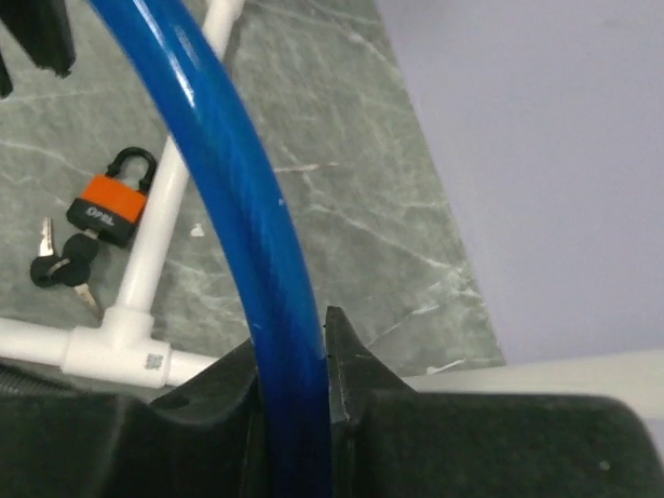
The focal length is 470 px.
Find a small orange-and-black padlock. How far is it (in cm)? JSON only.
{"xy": [107, 210], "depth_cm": 34.8}
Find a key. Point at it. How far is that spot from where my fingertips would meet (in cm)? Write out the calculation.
Where the fingertips would meet: at (308, 316), depth ≈ 14.9 cm
Key: at (46, 259), depth ≈ 33.8 cm
Ahead = object depth − fingertip depth = 33.8 − 14.9 = 18.9 cm
Right of the fingertips ≈ -19.8 cm
Down from the fingertips ≈ -1.7 cm
Straight-line distance = √(ahead² + right² + down²) = √(18.9² + (-19.8)² + (-1.7)²) = 27.4 cm
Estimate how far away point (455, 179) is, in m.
0.504
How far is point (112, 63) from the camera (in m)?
0.405
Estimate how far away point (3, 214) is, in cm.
34.2
